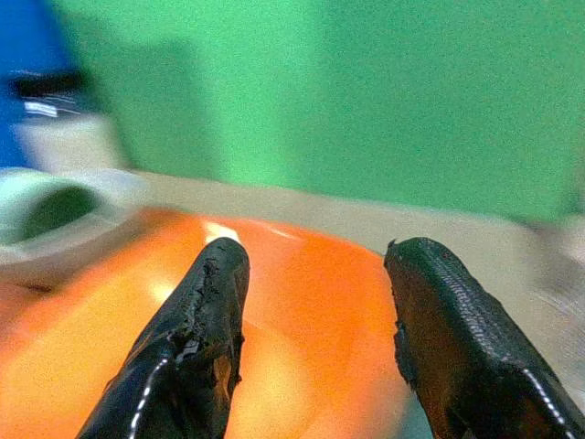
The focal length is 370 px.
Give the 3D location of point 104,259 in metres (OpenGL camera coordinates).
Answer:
(-0.154, -0.035, -0.301)

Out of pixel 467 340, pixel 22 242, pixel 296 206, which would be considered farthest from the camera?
pixel 296 206

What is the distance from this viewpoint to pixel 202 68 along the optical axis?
1.322 feet

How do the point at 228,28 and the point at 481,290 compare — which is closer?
the point at 481,290

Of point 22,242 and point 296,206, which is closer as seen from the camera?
point 22,242

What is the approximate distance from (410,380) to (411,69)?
0.983ft

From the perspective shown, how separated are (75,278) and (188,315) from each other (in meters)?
0.280

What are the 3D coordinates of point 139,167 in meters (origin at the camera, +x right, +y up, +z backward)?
(-0.221, 0.069, -0.530)

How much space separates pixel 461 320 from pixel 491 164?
30.6cm

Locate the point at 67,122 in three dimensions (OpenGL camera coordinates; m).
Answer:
(-0.302, 0.126, -0.492)

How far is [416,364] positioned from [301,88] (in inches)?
13.16

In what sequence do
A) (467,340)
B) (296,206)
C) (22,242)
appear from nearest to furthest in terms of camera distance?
1. (467,340)
2. (22,242)
3. (296,206)

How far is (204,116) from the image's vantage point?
0.435 meters

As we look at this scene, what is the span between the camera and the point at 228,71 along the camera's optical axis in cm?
39.2

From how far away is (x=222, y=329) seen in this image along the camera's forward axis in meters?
0.068

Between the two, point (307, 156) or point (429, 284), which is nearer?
point (429, 284)

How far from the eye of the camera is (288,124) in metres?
0.393

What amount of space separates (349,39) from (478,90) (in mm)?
117

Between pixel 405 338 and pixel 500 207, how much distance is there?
1.020ft

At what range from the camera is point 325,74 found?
1.146 ft

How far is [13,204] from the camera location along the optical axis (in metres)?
0.284

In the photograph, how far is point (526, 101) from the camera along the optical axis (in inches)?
11.49

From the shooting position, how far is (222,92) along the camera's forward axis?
0.408 m
